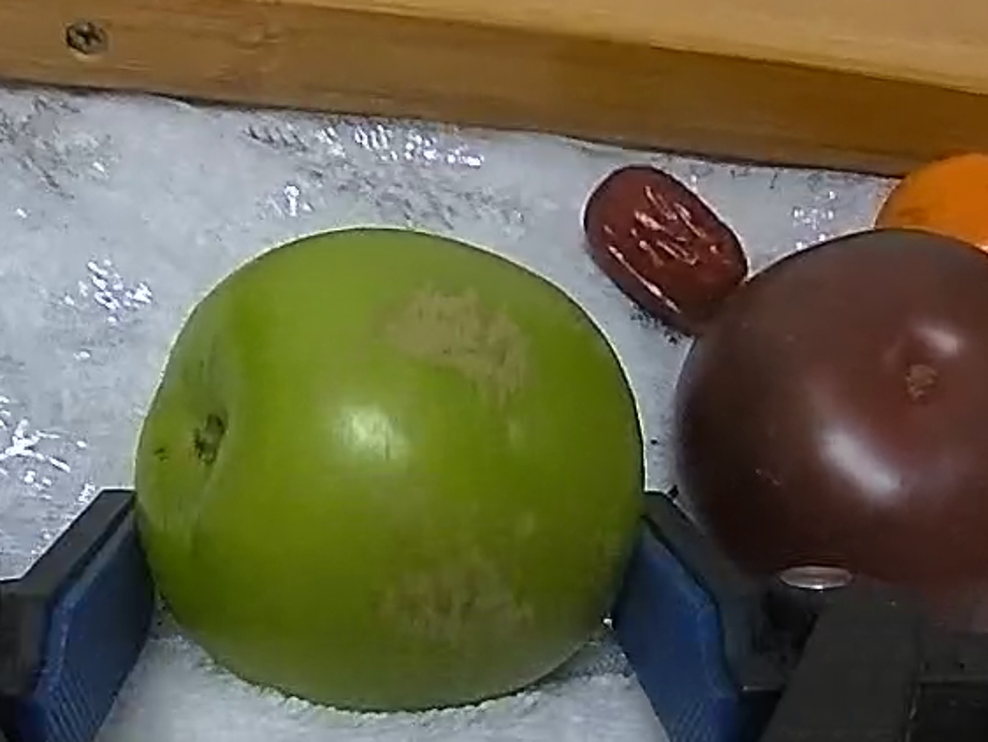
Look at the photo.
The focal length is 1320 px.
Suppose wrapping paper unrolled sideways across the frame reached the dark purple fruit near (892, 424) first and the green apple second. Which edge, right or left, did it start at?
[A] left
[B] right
B

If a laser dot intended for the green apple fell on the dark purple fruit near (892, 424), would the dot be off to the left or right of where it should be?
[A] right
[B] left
A

